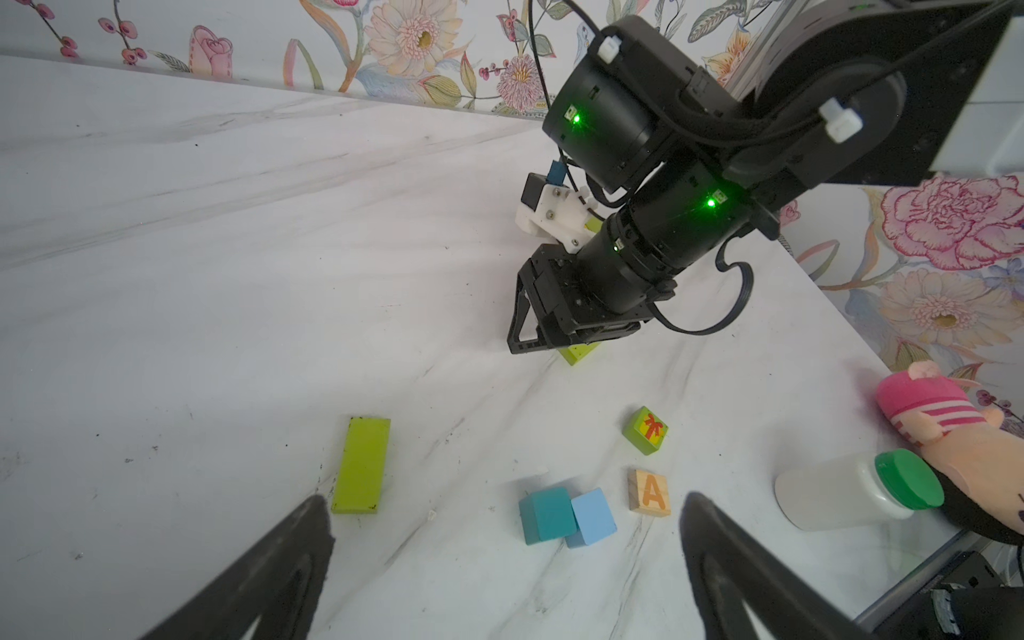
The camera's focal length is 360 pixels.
(1) Direction check: does moving the teal cube near (x=545, y=508) to the lime-green block near (x=360, y=476) mean going left or right in the image?
Solution: Left
(2) Is the measured width of the lime-green block near (x=360, y=476) below 16 millimetres?
Solution: No
(3) width of the teal cube near (x=545, y=508) less than 20 millimetres?
Solution: No
